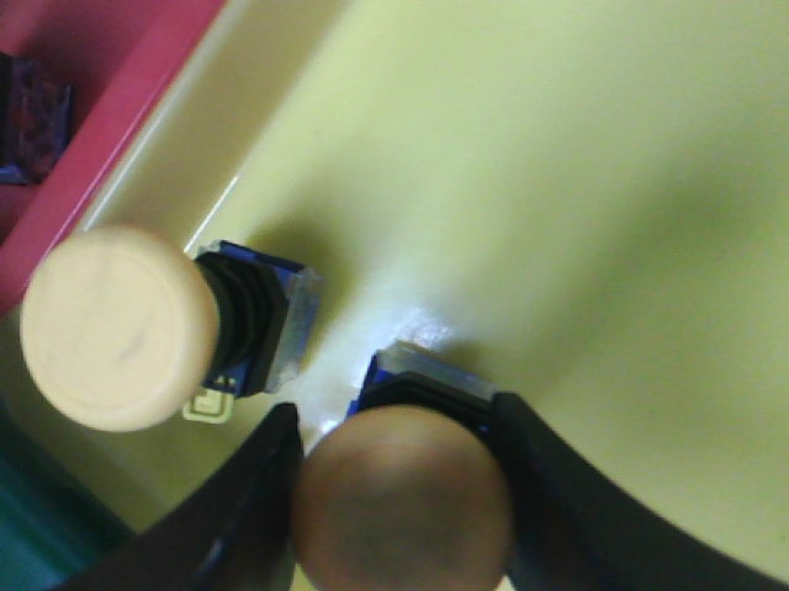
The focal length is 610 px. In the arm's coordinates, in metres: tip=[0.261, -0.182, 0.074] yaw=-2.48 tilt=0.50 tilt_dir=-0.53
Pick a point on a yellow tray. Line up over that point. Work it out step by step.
Yellow tray: at (535, 191)
Where the gripper would land: (406, 447)
Offset right in the picture ≈ 0.028 m
Offset up in the picture ≈ 0.062 m
Picture right, in the arm's axes = (cos(yaw), sin(yaw)) = (cos(-2.48), sin(-2.48)) = (-0.789, -0.614)
Picture up, in the arm's axes = (-sin(yaw), cos(yaw)) = (0.614, -0.789)
Move = offset right × picture right + offset up × picture up = 0.028 × (-0.789, -0.614) + 0.062 × (0.614, -0.789) = (0.016, -0.066) m
Target = tip + move = (0.261, -0.182) + (0.016, -0.066) = (0.277, -0.248) m
Distance to move = √(0.016² + (-0.066)²) = 0.068 m
Lined up to begin with (within 0.02 m)? 0.068 ≥ 0.02, so no
